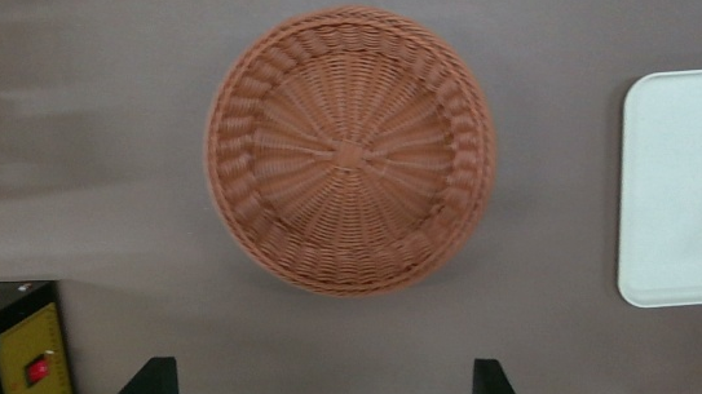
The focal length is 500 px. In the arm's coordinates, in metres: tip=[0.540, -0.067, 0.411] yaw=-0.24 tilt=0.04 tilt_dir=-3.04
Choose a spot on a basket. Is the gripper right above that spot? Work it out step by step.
Basket: at (352, 147)
Spot straight below the gripper: (366, 189)
Offset right in the picture ≈ -0.014 m
Offset up in the picture ≈ 0.046 m
Picture right, in the arm's axes = (cos(yaw), sin(yaw)) = (cos(-0.24), sin(-0.24)) = (0.971, -0.238)
Picture up, in the arm's axes = (-sin(yaw), cos(yaw)) = (0.238, 0.971)
Move = offset right × picture right + offset up × picture up = -0.014 × (0.971, -0.238) + 0.046 × (0.238, 0.971) = (-0.003, 0.048) m
New position = tip + move = (0.540, -0.067) + (-0.003, 0.048) = (0.537, -0.019) m
Length of the move = √((-0.003)² + 0.048²) = 0.048 m
Lined up (within 0.02 m)? 0.048 ≥ 0.02, so no
